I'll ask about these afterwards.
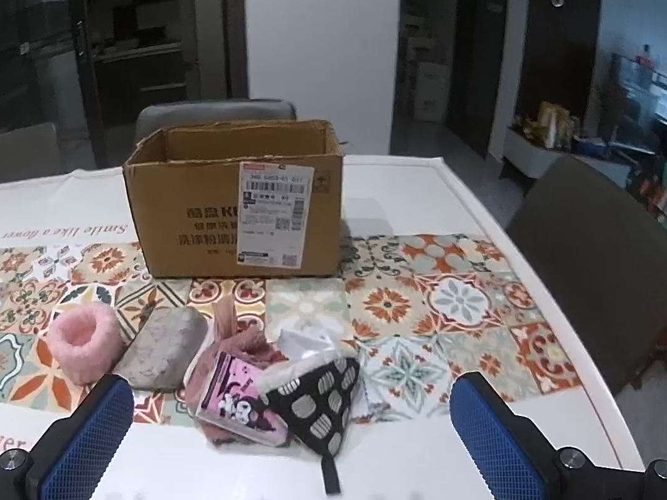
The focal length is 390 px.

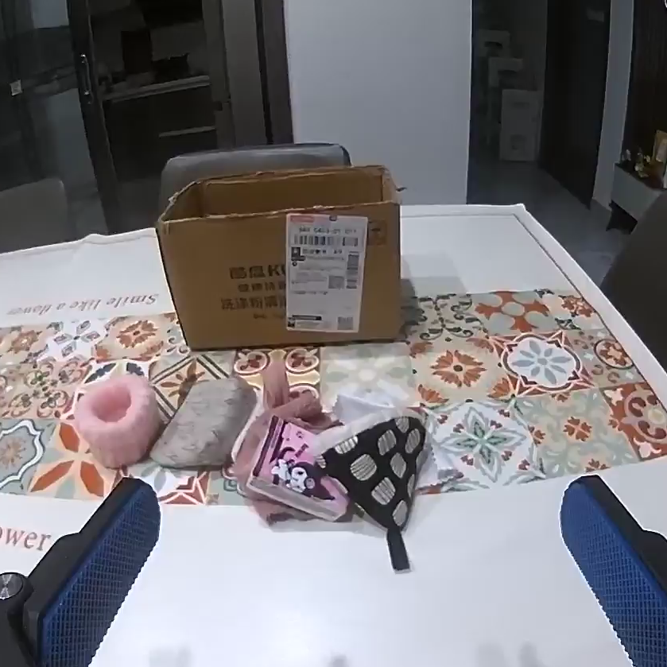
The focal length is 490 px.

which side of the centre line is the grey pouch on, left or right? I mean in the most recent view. left
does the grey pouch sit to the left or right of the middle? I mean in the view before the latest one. left
